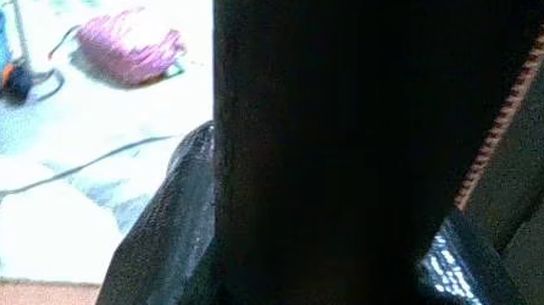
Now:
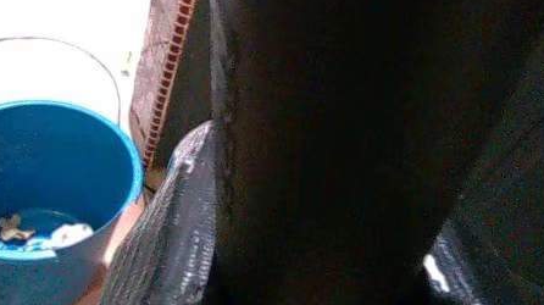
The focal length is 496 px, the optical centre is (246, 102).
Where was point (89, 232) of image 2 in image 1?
out of view
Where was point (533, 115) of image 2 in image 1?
out of view
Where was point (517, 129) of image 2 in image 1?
out of view
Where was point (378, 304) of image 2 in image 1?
on the gripper
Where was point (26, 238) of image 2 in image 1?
out of view
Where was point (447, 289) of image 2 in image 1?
on the gripper
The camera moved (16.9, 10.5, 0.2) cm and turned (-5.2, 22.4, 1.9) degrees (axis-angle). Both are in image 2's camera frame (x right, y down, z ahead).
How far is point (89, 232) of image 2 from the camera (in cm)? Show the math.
Match in image 1: out of view, so can't triangulate
Depth by eye ≈ 85.9 cm
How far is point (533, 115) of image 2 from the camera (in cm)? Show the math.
Match in image 1: out of view, so can't triangulate
Depth by eye ≈ 73.8 cm
